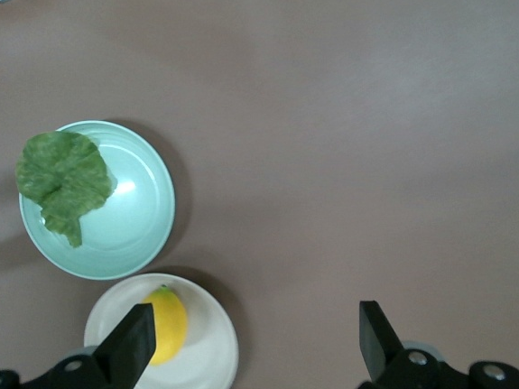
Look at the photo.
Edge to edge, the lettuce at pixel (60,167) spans 11.2cm.
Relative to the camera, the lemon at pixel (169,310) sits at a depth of 41.9cm.
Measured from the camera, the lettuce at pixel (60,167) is 42.3cm away.
